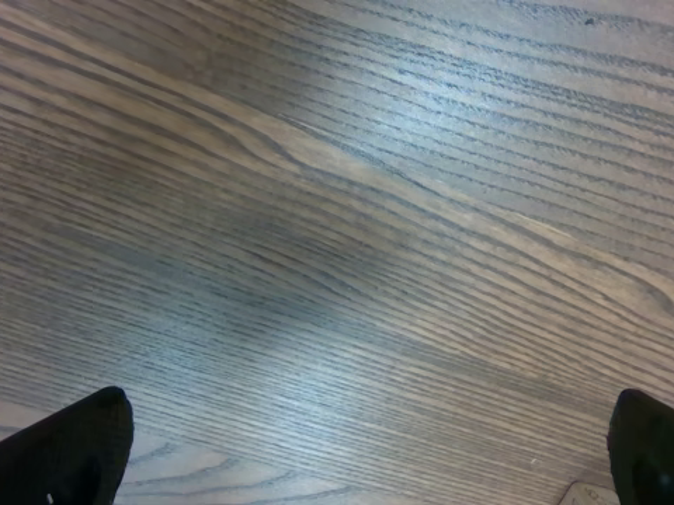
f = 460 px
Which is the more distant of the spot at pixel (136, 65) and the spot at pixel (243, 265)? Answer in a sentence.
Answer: In this photo, of the spot at pixel (136, 65) and the spot at pixel (243, 265), the more distant one is the spot at pixel (243, 265).
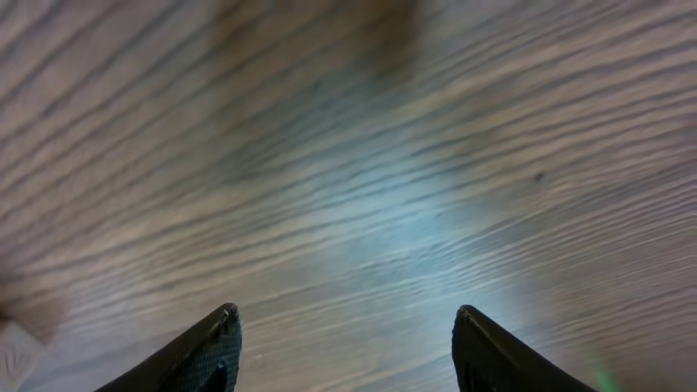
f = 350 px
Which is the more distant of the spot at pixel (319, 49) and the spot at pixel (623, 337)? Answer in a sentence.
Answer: In this photo, of the spot at pixel (319, 49) and the spot at pixel (623, 337), the more distant one is the spot at pixel (623, 337).
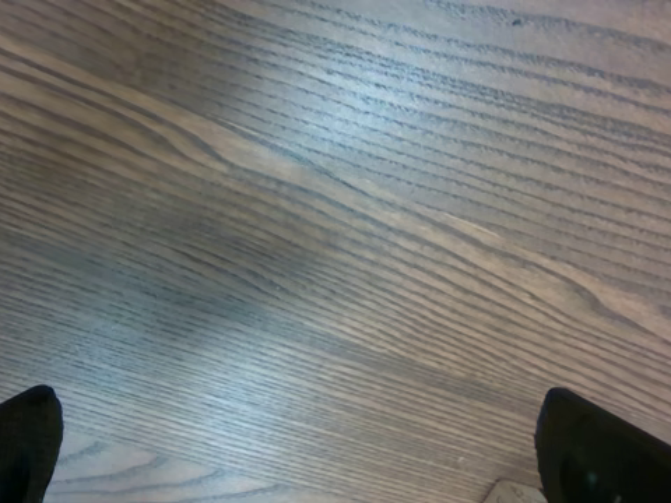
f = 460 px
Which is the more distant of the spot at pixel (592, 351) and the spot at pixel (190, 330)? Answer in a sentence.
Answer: In this photo, of the spot at pixel (592, 351) and the spot at pixel (190, 330), the more distant one is the spot at pixel (592, 351).
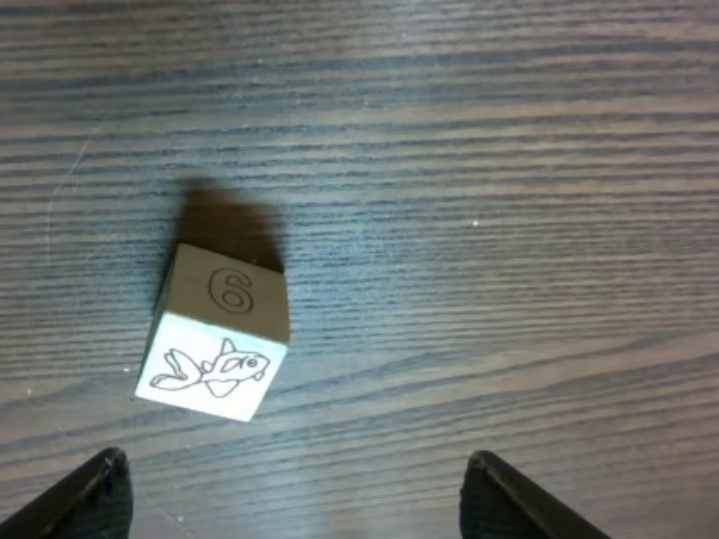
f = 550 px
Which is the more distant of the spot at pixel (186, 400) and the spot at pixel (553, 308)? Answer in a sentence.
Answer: In this photo, of the spot at pixel (186, 400) and the spot at pixel (553, 308), the more distant one is the spot at pixel (553, 308).
